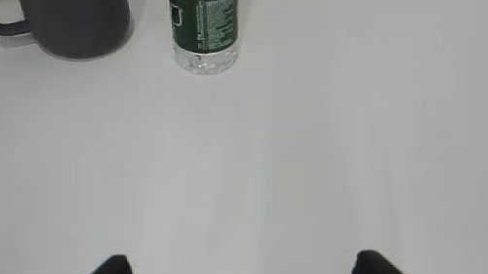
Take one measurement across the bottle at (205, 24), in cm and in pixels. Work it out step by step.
Physical size ≈ 5.2 cm
Opposite edges: (173, 24), (237, 24)
Apparent size = 237 - 173 = 64 px
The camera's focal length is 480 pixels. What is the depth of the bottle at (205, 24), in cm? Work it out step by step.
Depth = focal length × physical size / apparent size = 480 × 5.2 / 64 = 39.0 cm
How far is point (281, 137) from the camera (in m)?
0.370
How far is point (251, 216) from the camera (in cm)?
32.8
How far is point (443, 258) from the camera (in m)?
0.313
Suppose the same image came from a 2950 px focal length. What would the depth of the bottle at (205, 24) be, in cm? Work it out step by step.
Depth = focal length × physical size / apparent size = 2950 × 5.2 / 64 = 239.7 cm
